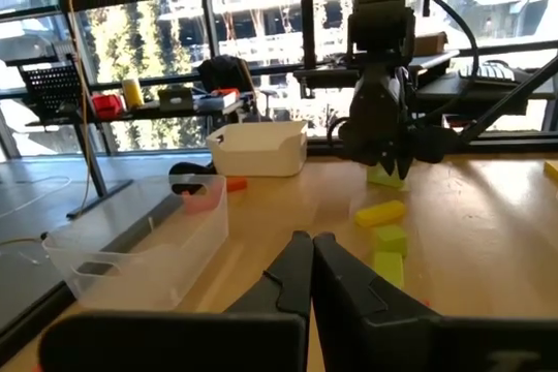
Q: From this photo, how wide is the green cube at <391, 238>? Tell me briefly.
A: I'd say 1.5 inches.
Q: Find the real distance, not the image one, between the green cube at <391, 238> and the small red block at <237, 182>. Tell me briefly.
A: They're about 13.1 inches apart.
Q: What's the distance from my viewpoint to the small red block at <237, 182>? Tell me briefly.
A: The depth is 25.1 inches.
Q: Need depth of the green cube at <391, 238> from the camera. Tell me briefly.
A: It's about 15.4 inches away.
